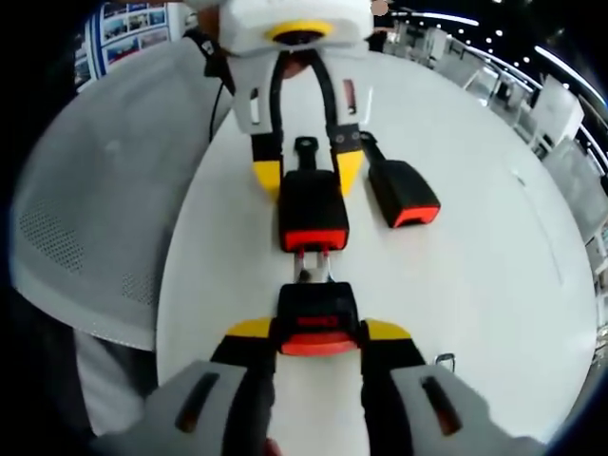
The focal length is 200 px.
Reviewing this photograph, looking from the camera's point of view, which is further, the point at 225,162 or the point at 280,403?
the point at 225,162

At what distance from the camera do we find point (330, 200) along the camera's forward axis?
0.148 meters

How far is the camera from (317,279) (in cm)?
13.6

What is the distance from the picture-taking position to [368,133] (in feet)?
0.802

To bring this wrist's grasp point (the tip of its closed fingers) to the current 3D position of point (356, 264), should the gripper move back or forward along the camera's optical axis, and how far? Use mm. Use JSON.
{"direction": "forward", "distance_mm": 26}

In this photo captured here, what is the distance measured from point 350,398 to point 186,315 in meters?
0.133

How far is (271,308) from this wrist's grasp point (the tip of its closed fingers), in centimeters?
3.4

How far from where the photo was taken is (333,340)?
0.101 meters

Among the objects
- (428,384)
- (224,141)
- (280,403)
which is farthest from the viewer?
(224,141)

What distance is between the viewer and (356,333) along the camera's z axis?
104 millimetres

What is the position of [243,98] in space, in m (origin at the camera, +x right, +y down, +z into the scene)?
(-0.045, -0.091, 0.108)

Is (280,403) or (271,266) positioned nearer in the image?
(280,403)

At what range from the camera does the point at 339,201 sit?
0.149m

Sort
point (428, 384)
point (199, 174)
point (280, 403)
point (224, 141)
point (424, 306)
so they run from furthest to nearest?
point (224, 141)
point (199, 174)
point (424, 306)
point (280, 403)
point (428, 384)

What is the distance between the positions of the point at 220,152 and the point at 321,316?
0.224m

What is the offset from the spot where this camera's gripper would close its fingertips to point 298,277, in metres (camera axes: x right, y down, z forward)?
(-0.012, -0.030, 0.013)

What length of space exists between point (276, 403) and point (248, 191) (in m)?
0.183

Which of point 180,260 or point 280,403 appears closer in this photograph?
point 280,403

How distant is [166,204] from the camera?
0.627 feet

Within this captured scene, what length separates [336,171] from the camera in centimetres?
15.9

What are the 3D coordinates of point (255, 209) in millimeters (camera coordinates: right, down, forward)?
(-50, -21, 177)

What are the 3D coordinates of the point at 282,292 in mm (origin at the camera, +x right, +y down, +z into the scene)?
(-18, 37, 122)

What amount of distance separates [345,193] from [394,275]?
0.080m

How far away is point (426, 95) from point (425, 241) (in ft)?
1.750

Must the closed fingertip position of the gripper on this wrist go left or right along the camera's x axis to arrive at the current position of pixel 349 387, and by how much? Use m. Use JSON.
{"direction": "right", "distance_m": 0.022}

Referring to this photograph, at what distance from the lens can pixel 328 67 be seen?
9.9 cm

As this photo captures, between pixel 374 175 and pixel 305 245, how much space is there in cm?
9.8
